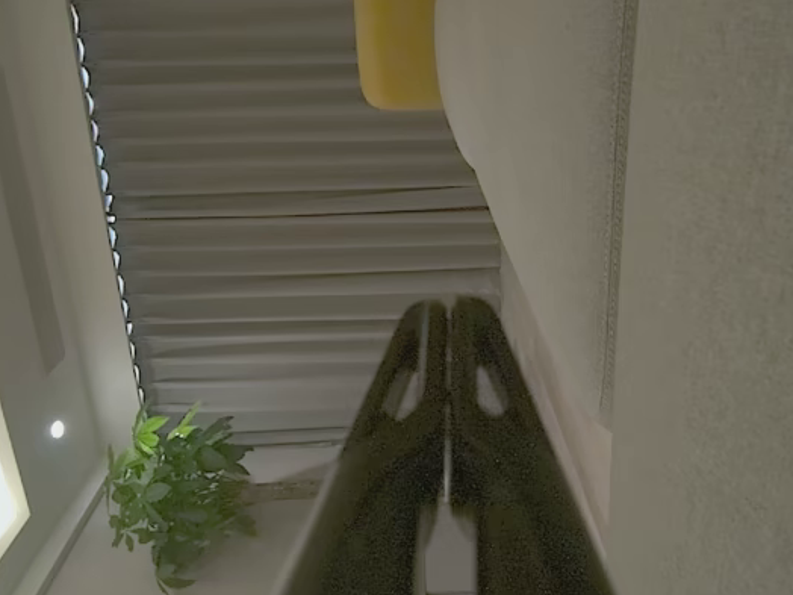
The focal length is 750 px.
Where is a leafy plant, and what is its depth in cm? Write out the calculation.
Position in the image: (174, 485)
Endpoints: (170, 429), (188, 585)
Apparent size = √((188 − 170)² + (585 − 429)²) = 157 px
Actual size ≈ 71.3 cm
Distance from the camera = focal length × actual size / apparent size = 750 × 71.3 / 157 = 340.6 cm
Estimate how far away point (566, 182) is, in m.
0.647
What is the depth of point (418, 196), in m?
3.899
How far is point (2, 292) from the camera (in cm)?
341.2
